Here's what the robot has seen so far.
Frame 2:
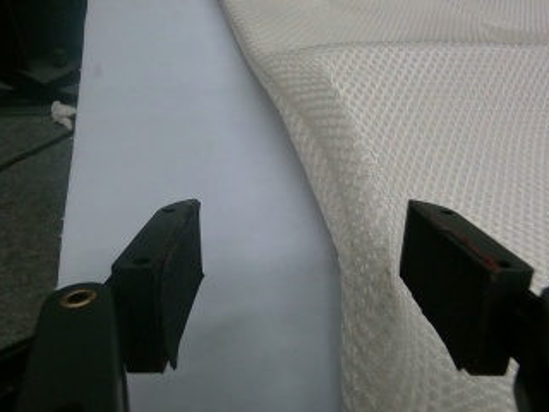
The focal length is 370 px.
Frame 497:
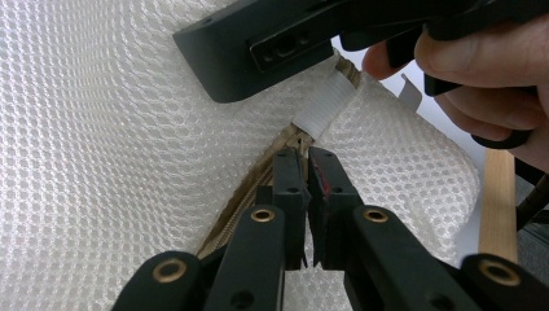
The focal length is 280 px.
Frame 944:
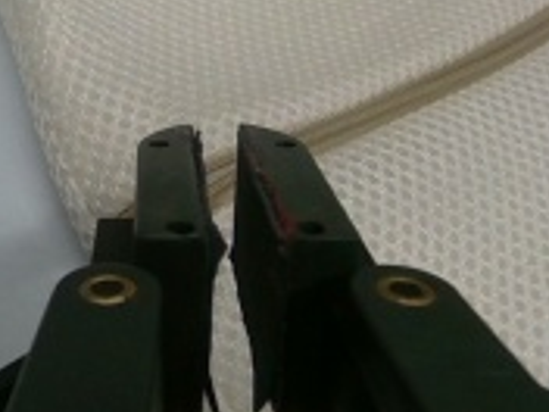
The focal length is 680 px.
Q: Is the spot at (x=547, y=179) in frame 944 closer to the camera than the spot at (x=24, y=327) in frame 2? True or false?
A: True.
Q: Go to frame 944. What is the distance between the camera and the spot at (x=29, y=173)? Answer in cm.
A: 15.8 centimetres.
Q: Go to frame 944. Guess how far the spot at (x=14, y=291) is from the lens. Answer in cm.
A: 14.5 centimetres.
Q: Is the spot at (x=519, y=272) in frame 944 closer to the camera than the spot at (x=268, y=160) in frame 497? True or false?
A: False.
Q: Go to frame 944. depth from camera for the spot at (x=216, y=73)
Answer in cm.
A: 18.1 centimetres.
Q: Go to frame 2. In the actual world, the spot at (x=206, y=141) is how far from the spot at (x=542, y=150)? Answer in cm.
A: 16.8 centimetres.
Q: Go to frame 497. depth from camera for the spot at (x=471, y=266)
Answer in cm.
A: 5.5 centimetres.
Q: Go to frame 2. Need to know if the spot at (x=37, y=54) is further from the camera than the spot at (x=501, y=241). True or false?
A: True.
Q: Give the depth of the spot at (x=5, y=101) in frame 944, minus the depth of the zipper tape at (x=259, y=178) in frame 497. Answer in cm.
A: 3.6 centimetres.
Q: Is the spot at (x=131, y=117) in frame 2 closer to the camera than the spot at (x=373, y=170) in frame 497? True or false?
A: False.
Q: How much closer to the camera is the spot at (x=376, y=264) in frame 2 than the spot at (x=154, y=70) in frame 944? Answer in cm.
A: 6.6 centimetres.
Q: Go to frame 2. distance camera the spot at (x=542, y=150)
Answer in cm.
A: 18.9 centimetres.
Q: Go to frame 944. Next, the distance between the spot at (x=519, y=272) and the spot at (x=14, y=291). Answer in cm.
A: 12.1 centimetres.
